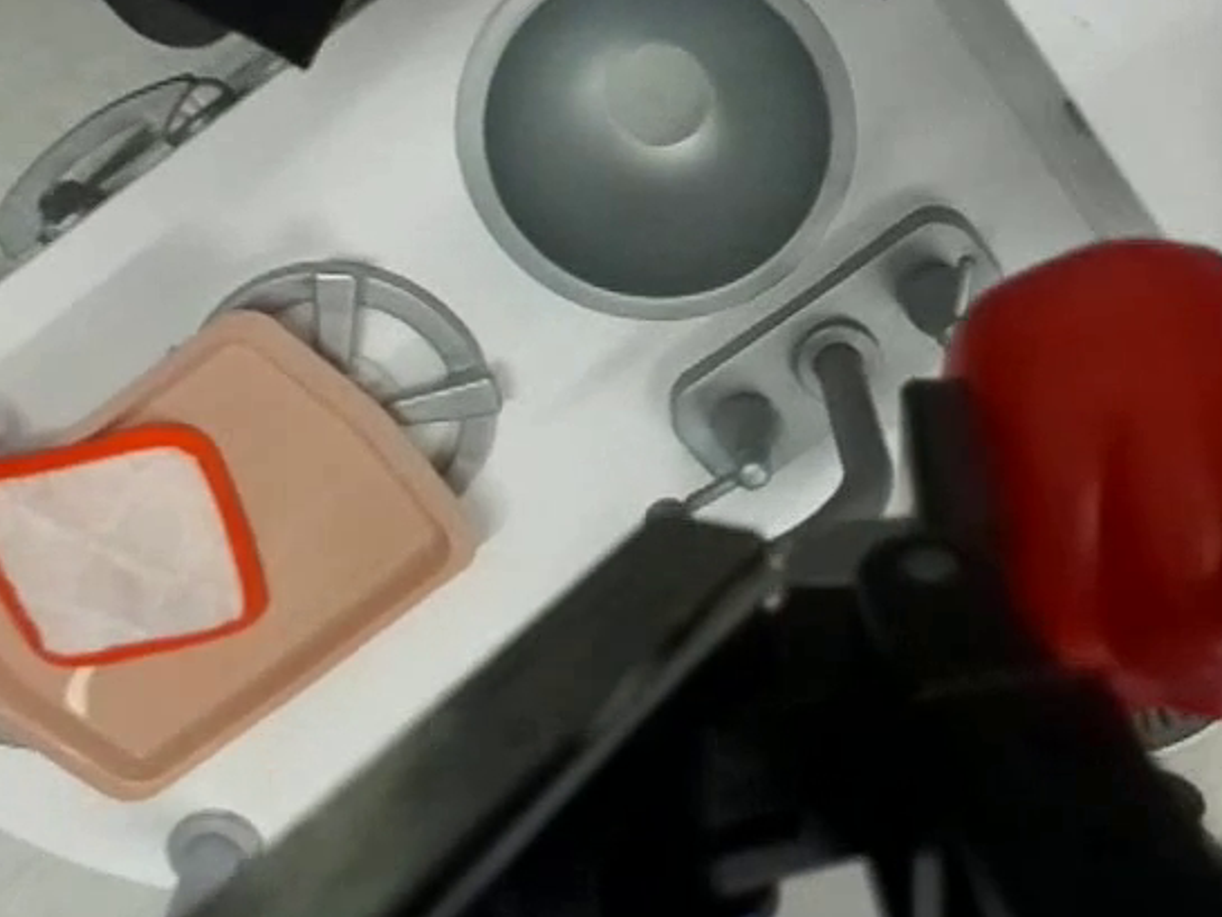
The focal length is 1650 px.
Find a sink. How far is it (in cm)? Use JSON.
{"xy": [658, 131], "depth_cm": 69.4}
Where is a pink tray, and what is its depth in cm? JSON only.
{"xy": [323, 478], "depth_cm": 69.9}
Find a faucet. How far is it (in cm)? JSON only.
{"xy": [846, 411], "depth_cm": 66.0}
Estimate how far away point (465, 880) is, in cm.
9.2
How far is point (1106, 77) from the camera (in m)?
0.294
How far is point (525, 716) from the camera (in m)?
0.106
